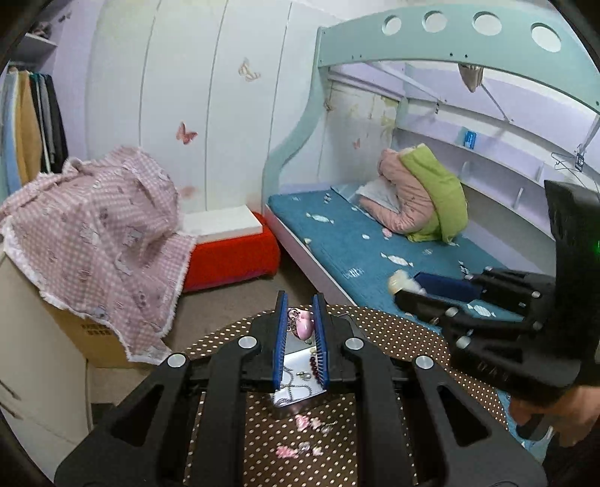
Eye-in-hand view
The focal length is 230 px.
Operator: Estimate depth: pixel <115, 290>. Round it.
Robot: 52 cm
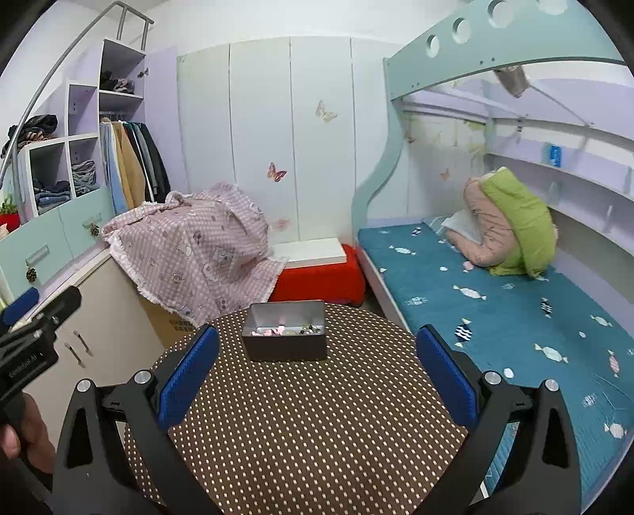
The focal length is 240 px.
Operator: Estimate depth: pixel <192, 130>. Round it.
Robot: 129 cm
